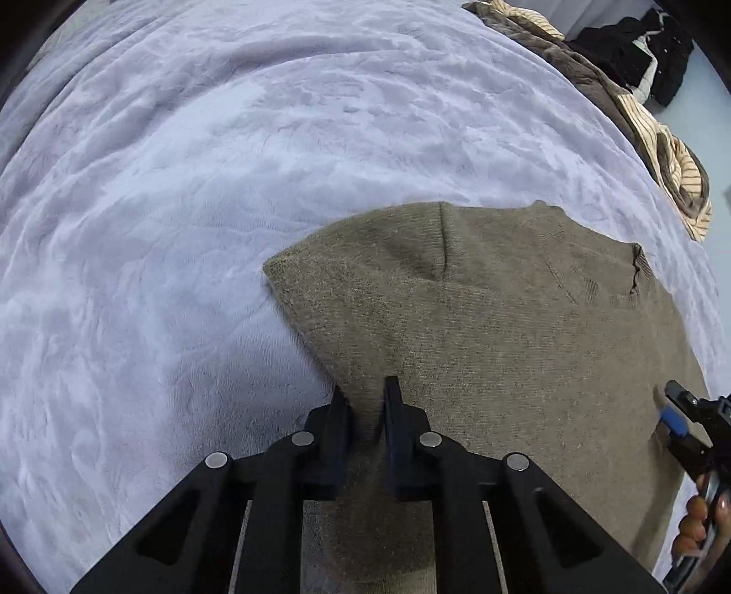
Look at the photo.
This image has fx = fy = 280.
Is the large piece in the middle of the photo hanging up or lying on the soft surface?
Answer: lying on the soft surface
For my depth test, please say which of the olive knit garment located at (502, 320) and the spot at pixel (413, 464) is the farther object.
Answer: The olive knit garment located at (502, 320).
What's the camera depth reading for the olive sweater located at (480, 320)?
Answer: About 13.1 cm.
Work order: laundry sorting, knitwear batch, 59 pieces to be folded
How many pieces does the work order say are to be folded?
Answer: 59 pieces
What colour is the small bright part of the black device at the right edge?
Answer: blue
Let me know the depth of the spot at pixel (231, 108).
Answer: About 15.2 cm.
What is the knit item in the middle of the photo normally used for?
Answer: wearing on the body
